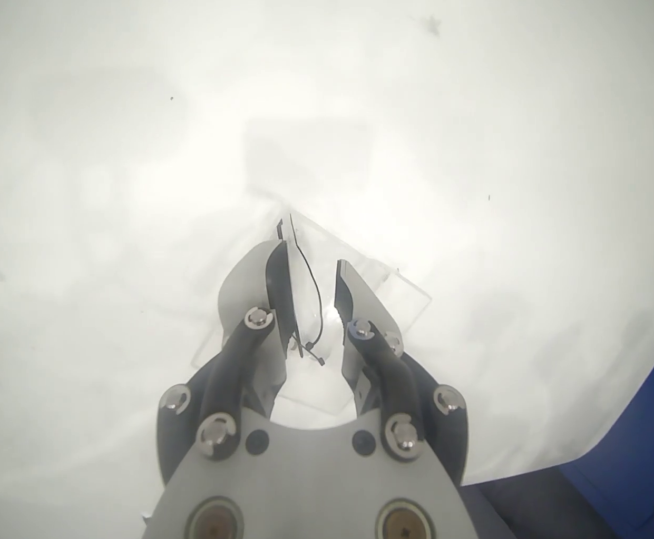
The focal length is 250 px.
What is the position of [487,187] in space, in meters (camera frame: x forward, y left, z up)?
(0.170, -0.107, 0.055)

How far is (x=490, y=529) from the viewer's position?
0.48m

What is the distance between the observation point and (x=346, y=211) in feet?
0.51

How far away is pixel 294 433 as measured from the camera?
0.06 metres

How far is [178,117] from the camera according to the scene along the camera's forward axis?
11.9cm

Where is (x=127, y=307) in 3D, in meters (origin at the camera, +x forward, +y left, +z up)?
(0.146, 0.123, -0.023)

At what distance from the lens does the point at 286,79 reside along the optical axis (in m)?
0.12

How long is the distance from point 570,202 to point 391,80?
17.0 centimetres

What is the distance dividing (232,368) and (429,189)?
0.496ft

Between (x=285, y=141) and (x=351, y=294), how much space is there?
90 mm

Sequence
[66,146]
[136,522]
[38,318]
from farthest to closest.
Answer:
1. [136,522]
2. [38,318]
3. [66,146]

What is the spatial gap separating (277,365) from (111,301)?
0.403ft

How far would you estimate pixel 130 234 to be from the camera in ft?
0.43

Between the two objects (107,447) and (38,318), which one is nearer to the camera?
(38,318)

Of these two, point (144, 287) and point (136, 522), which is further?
point (136, 522)

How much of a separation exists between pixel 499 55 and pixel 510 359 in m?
0.24

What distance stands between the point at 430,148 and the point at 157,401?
0.25 m

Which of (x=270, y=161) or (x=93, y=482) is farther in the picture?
(x=93, y=482)

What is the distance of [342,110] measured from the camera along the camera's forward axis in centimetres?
13.5

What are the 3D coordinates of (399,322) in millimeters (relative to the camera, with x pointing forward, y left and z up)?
(194, -55, -40)

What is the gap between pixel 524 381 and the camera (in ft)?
0.84

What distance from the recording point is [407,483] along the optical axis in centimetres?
5.2

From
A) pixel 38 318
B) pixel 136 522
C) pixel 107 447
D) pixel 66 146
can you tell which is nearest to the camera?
pixel 66 146
